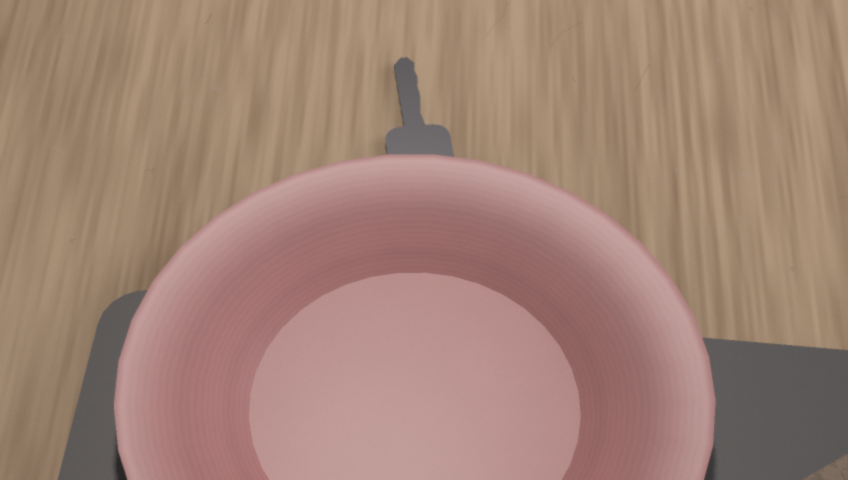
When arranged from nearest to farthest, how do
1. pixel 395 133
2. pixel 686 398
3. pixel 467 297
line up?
pixel 686 398
pixel 467 297
pixel 395 133

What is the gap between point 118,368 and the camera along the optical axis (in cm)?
49.3

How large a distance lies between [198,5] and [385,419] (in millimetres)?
191

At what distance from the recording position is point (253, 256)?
524mm

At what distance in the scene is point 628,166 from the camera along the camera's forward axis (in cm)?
56.8

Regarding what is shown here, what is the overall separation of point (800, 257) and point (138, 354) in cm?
21.3

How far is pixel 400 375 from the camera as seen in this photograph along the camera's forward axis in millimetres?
509

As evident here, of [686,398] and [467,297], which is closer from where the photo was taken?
[686,398]

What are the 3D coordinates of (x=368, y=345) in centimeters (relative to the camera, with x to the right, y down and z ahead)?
(-1.7, 3.2, 51.5)

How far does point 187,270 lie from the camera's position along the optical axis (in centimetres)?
51.6

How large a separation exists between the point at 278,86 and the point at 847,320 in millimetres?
207

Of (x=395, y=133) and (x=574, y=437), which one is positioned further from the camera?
(x=395, y=133)

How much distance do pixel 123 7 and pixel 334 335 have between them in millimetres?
167

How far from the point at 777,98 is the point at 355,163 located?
0.154m

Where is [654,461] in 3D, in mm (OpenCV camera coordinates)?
(66, 63, 481)

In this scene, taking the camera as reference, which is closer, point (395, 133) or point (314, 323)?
point (314, 323)

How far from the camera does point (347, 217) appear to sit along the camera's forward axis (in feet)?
1.756

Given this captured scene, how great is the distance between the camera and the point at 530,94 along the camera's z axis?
0.587m

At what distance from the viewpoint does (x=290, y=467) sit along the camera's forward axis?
489 mm

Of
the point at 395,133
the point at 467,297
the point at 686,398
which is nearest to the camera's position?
the point at 686,398

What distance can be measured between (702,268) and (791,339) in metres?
0.037

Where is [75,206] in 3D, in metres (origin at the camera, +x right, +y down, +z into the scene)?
(-0.114, -0.011, 0.553)

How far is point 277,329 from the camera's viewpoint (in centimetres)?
51.8
